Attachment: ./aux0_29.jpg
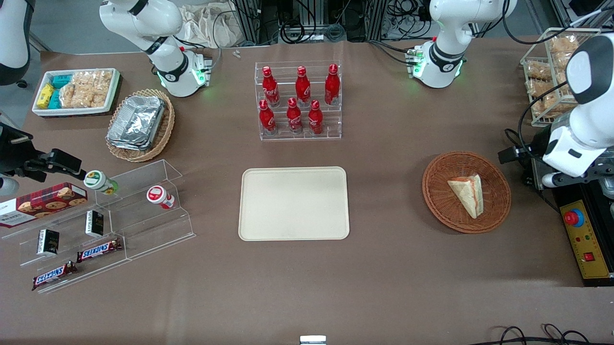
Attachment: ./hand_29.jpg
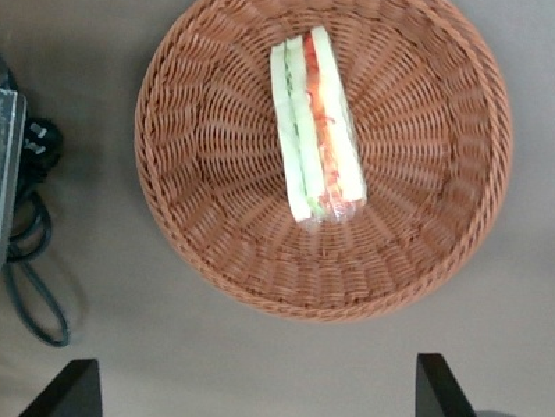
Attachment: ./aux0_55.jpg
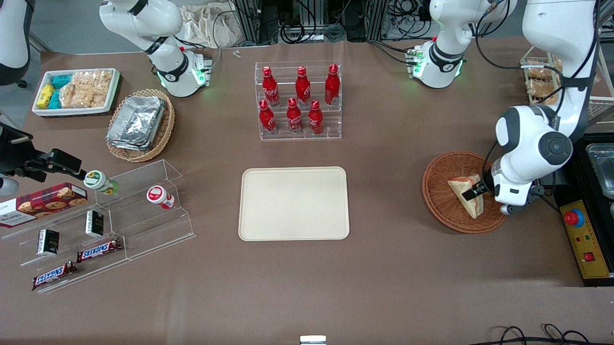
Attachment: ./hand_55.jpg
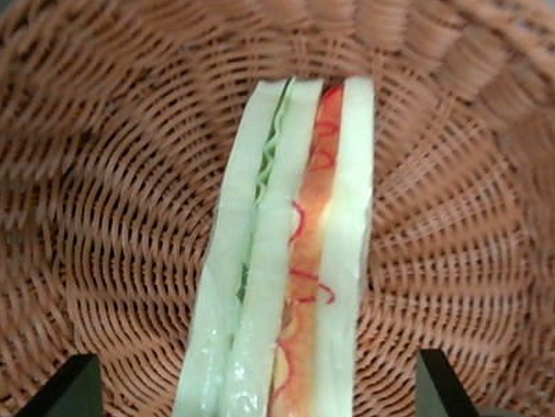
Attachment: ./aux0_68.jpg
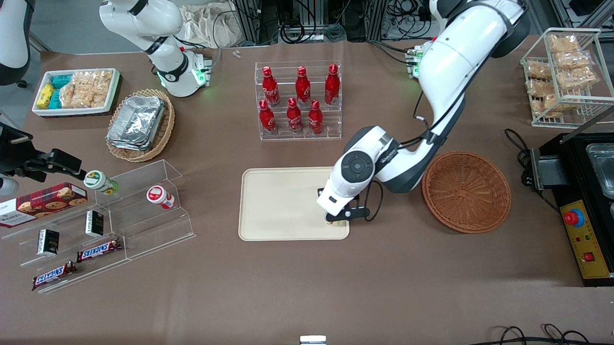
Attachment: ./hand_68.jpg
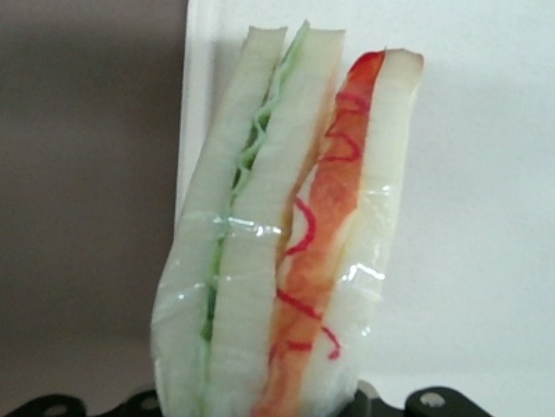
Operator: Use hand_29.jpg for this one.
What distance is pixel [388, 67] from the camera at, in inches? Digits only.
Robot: 17
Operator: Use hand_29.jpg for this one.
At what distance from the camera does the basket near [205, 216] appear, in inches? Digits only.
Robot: 19
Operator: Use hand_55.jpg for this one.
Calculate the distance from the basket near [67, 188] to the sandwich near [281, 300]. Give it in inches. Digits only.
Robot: 6
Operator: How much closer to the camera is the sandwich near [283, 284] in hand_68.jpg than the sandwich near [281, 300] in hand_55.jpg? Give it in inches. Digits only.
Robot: 2
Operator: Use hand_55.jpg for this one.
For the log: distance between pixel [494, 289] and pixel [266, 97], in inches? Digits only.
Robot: 5
